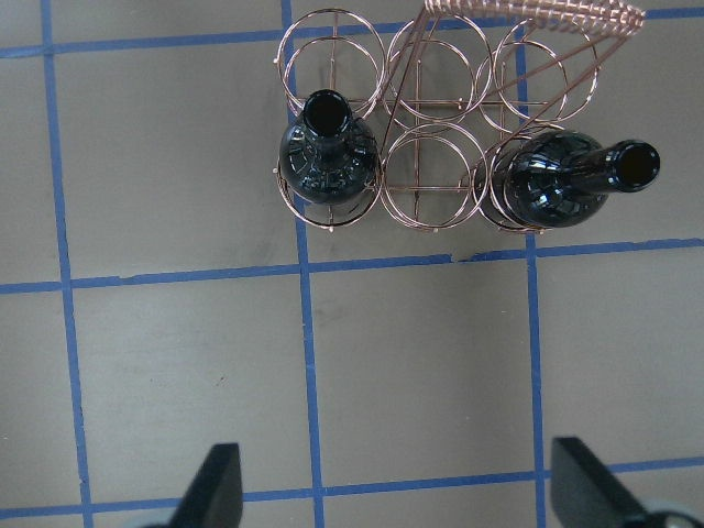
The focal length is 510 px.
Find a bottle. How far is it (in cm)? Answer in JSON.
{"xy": [328, 154], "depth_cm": 31.6}
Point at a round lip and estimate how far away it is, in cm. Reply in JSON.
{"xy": [319, 96], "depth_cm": 27.0}
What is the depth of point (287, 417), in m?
0.537
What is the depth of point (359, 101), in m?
0.522
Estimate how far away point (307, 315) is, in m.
0.532
